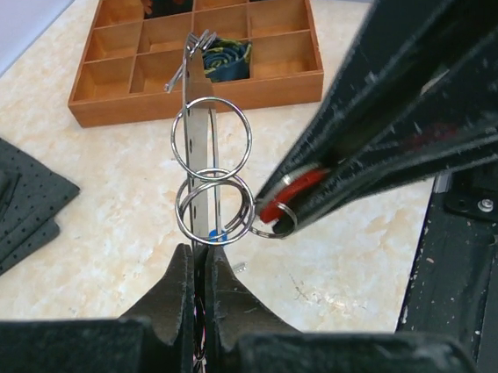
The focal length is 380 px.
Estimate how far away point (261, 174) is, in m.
0.465
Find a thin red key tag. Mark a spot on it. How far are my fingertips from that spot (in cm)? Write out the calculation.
Where the fingertips would meet: at (202, 253), depth: about 14.9 cm
Thin red key tag: at (270, 213), depth: about 11.3 cm
Ahead = object depth - fingertip depth = 11.3 - 14.9 = -3.6 cm
Right of the fingertips: about 2.0 cm
Down from the fingertips: about -1.7 cm
Total distance = sqrt(ahead^2 + right^2 + down^2) = sqrt((-3.6)^2 + 2.0^2 + (-1.7)^2) = 4.5 cm
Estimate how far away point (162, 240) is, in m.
0.444
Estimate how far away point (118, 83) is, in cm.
59.6
